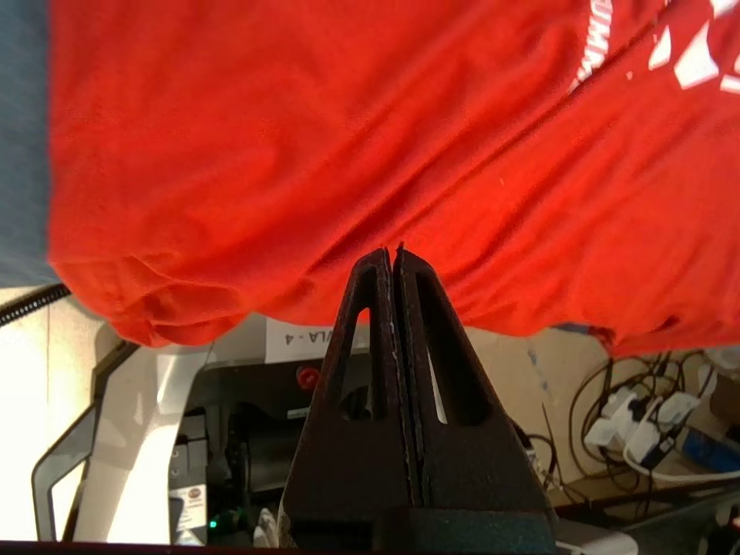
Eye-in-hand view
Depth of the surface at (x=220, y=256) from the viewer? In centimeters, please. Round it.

about 19cm

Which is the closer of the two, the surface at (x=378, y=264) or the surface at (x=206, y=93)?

the surface at (x=378, y=264)

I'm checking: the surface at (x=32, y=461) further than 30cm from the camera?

yes

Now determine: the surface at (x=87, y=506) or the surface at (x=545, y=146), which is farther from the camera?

the surface at (x=87, y=506)

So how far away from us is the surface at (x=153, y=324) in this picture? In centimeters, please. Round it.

about 24cm

